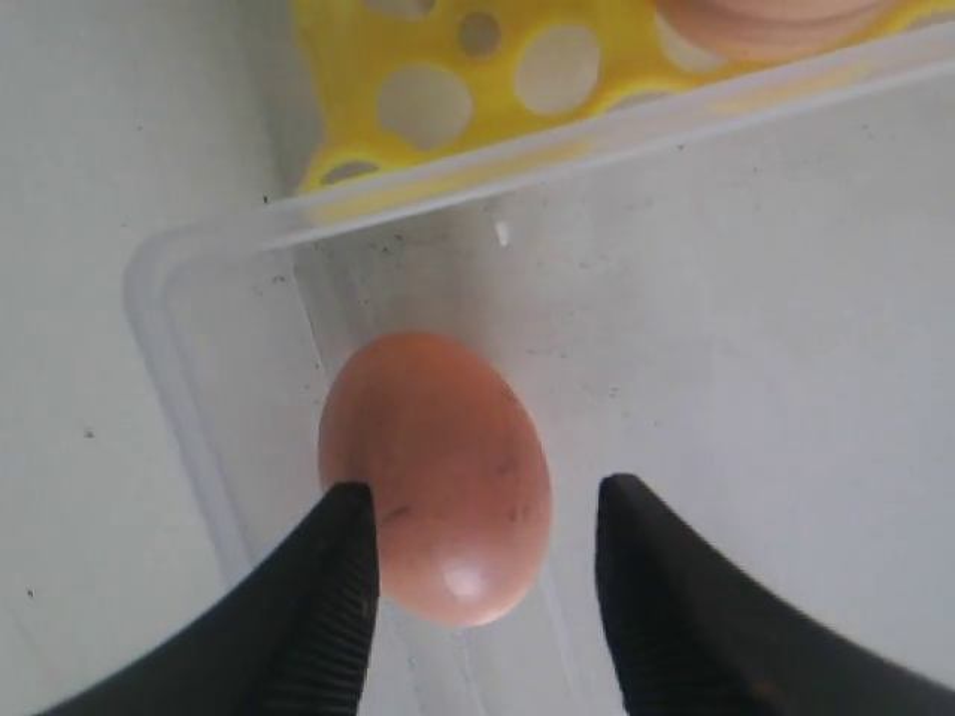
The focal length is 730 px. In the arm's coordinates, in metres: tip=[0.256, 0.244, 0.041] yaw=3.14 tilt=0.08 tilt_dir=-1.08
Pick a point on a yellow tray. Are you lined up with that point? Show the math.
Yellow tray: at (627, 52)
Going straight down, the gripper lands at: (484, 529)
Gap right in the picture ≈ 0.020 m
Gap up in the picture ≈ 0.075 m
Picture right, in the arm's axes = (cos(yaw), sin(yaw)) = (cos(3.14), sin(3.14)) = (-1.000, 0.002)
Picture up, in the arm's axes = (-sin(yaw), cos(yaw)) = (-0.002, -1.000)
Move = gap right · picture right + gap up · picture up = 0.020 · (-1.000, 0.002) + 0.075 · (-0.002, -1.000) = (-0.020, -0.075) m
New position = tip + move = (0.256, 0.244) + (-0.020, -0.075) = (0.236, 0.169) m
Length of the move = √((-0.020)² + (-0.075)²) = 0.078 m
Lined up (within 0.02 m)? 0.078 ≥ 0.02, so no
